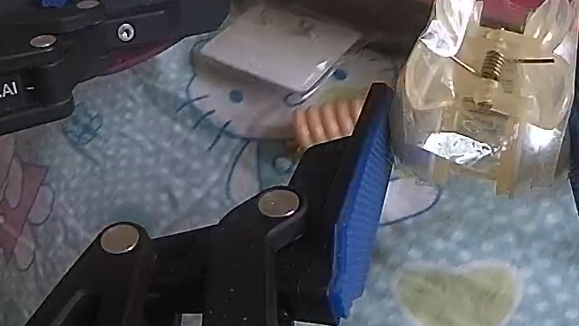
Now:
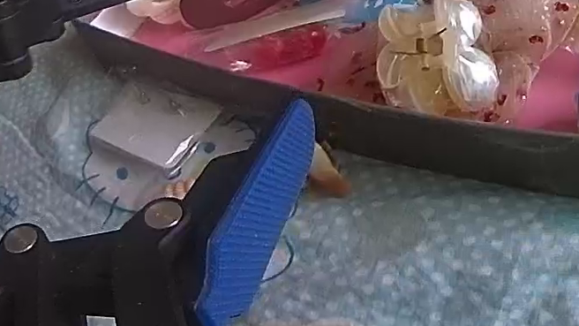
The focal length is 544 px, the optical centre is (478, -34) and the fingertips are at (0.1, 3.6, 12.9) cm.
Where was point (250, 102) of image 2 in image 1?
[390, 27]
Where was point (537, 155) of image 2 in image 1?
out of view
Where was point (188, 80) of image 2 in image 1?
[320, 3]
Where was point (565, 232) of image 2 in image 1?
out of view
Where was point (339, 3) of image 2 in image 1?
out of view
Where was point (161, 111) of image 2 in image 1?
[288, 34]
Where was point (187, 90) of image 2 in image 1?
[318, 14]
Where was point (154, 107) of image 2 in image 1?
[279, 29]
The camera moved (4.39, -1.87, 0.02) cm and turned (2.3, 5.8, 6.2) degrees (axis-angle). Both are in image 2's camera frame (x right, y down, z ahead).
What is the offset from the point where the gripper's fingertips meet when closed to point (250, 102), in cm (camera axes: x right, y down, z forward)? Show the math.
Same point in image 1: (390, 27)
Lens distortion: too large to triangulate
Depth ≈ 19.6 cm
Right of the camera ≈ -9.0 cm
Down from the camera ≈ 5.4 cm
Offset = (right, down, depth) - fingertips = (-9.0, 5.4, 19.6) - (0.1, 3.6, 12.9) = (-9.1, 1.8, 6.7) cm
Would closing now pinch that exact spot? no
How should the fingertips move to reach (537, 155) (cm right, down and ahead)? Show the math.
Same point in image 1: out of view, so can't triangulate
Depth ≈ 16.2 cm
Right of the camera ≈ 1.9 cm
Down from the camera ≈ 5.9 cm
Offset = (right, down, depth) - fingertips = (1.9, 5.9, 16.2) - (0.1, 3.6, 12.9) = (1.8, 2.3, 3.3) cm
Would closing now pinch that exact spot? no
